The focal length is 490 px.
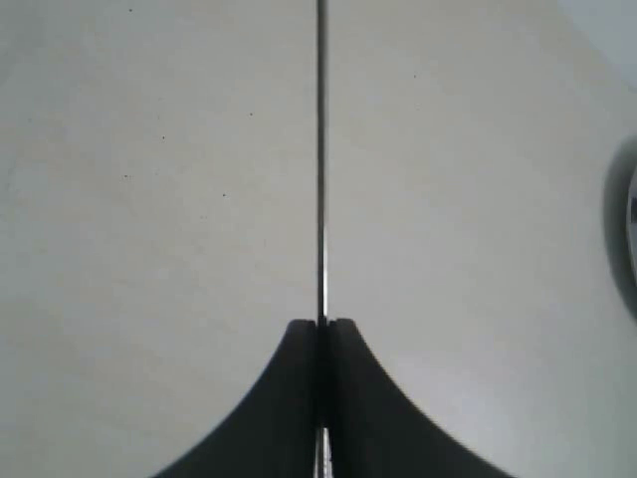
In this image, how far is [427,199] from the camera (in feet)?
1.11

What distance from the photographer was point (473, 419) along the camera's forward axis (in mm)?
338

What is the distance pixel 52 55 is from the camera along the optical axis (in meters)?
0.23

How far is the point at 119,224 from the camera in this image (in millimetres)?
233

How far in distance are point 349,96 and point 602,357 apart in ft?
1.04

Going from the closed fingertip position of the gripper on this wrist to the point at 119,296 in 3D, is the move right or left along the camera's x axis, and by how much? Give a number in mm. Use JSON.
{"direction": "left", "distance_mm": 93}

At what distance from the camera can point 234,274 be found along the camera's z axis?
0.26 metres

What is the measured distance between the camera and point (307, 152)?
0.29 meters

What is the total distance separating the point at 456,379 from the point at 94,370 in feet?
0.75

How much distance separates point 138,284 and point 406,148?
7.62 inches

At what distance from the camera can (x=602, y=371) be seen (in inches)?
16.63

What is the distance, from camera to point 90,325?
221 millimetres

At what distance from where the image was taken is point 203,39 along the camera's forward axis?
0.27 m

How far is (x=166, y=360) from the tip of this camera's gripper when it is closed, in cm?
14.2

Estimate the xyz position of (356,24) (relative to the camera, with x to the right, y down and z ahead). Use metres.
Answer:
(0.026, -0.129, 0.324)

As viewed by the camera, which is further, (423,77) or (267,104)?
(423,77)

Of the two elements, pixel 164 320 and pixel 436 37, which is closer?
pixel 164 320

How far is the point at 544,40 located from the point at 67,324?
429 millimetres

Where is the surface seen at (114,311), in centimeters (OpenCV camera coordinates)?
(-9.3, 4.2, 22.7)

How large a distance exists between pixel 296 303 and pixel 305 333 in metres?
0.17

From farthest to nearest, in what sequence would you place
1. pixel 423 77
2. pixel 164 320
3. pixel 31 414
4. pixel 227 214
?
pixel 423 77
pixel 227 214
pixel 164 320
pixel 31 414

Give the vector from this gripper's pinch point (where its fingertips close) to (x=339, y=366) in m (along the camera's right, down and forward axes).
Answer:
(0.003, -0.006, -0.028)

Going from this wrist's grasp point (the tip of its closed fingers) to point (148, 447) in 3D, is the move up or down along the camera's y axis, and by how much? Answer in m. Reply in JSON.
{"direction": "down", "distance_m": 0.071}

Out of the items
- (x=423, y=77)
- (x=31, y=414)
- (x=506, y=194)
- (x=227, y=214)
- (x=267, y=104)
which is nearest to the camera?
(x=31, y=414)

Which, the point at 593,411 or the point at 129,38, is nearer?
the point at 129,38

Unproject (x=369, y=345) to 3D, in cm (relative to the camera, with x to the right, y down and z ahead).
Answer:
(3.2, 7.6, 29.9)

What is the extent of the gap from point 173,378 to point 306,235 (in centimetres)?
10.4
